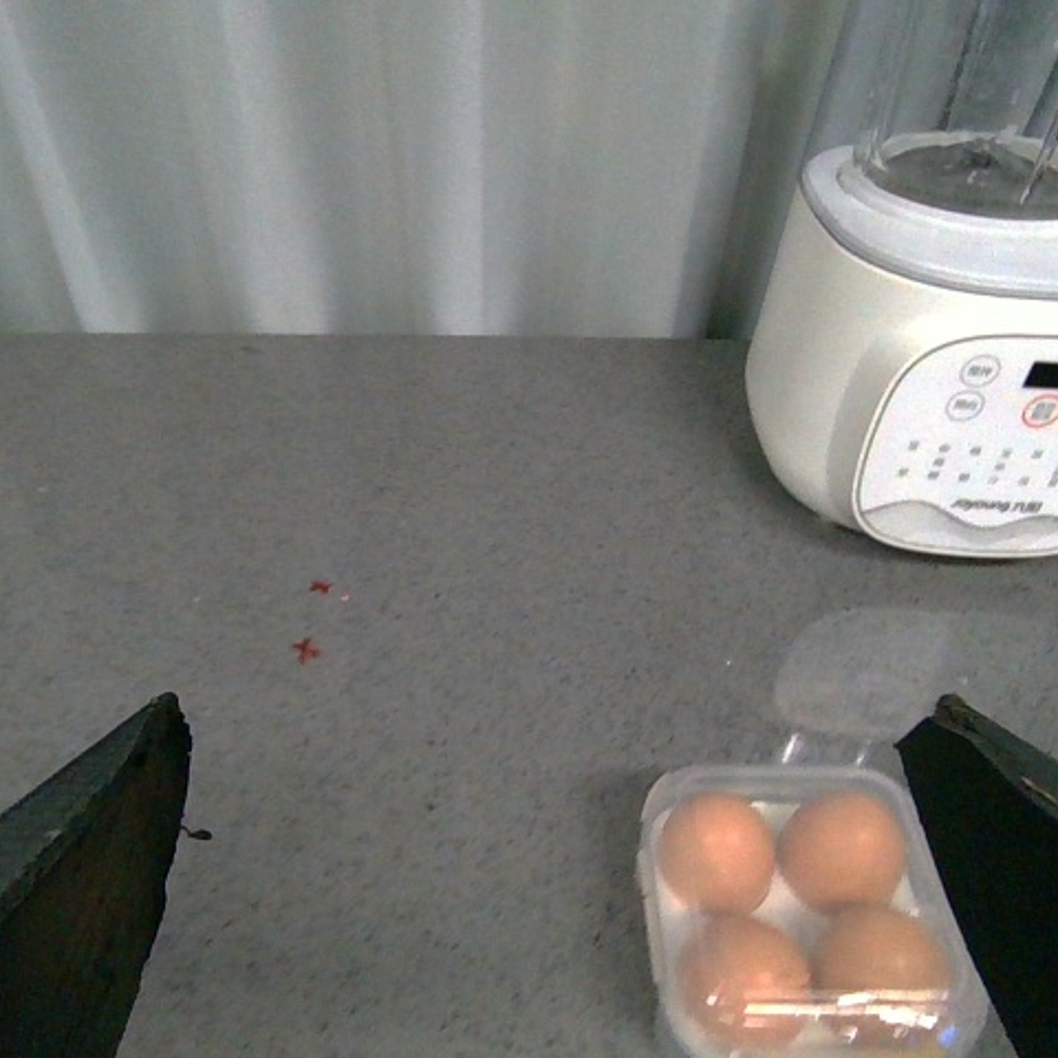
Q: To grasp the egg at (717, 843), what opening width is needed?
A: 4.0 centimetres.
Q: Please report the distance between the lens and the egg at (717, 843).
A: 30.9 centimetres.
